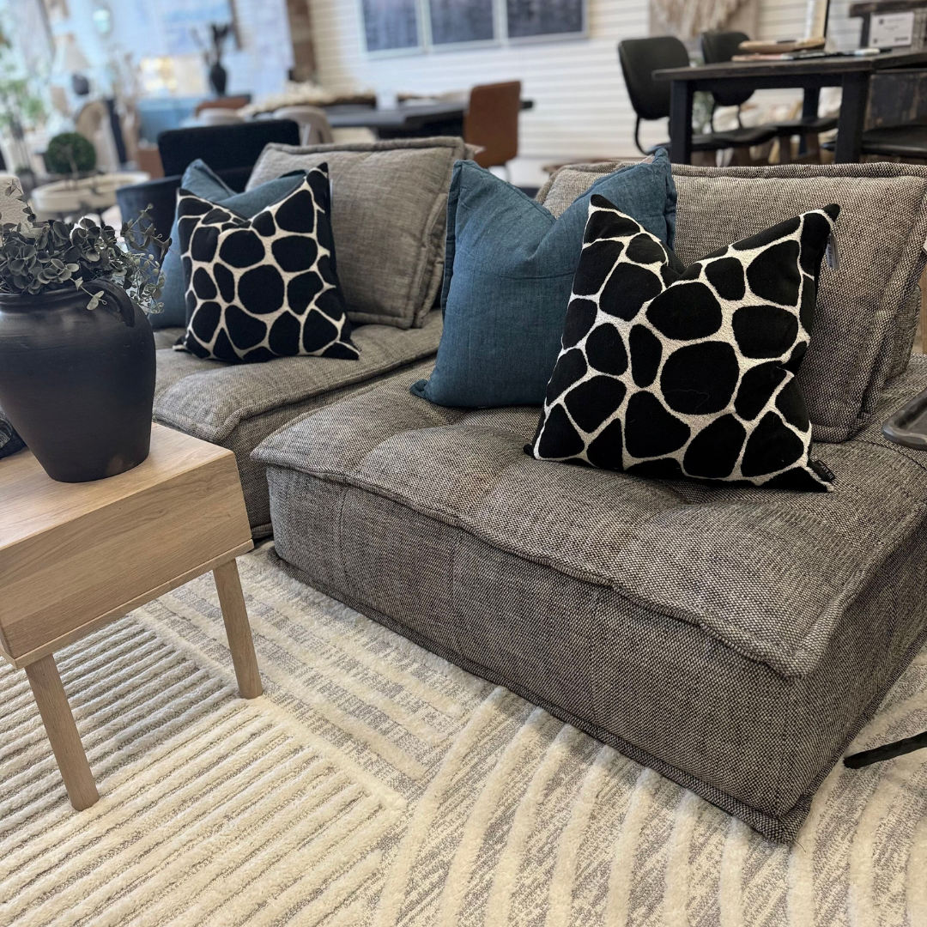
> Edge to edge, how wide is the black and white patterned pillow at (688, 357) in meters?
0.56
> Okay, the blue linen throw pillow at (521, 279) versus the gray textured throw pillow at (382, 219): which one's closer to the camera?
blue linen throw pillow
> Depth estimate for the black and white patterned pillow at (688, 357), please. In meters, please.
2.19
> Report the depth value at the sofa seat cushion at (276, 395). In meters, please.
2.80
